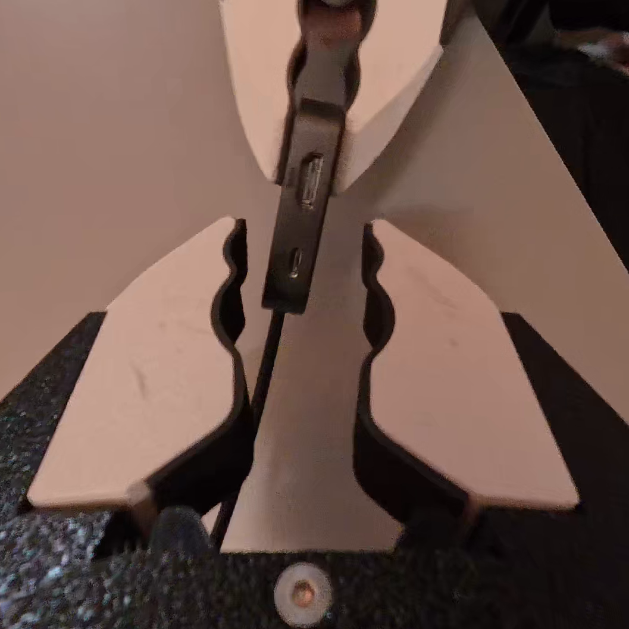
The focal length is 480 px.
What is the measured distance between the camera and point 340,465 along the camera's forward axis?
229 millimetres

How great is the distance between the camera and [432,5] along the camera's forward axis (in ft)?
0.448

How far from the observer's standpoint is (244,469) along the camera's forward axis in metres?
0.078

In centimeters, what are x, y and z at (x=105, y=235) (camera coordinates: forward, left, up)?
(24.6, 11.0, 4.3)

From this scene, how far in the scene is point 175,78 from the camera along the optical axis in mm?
264

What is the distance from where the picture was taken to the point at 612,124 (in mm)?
332

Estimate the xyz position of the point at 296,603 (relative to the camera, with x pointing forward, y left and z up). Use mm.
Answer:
(56, 2, -31)

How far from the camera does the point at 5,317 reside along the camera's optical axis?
23.7 centimetres

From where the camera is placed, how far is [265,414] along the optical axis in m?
0.233

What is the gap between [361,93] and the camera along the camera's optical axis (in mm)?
138

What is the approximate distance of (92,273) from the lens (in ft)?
0.794
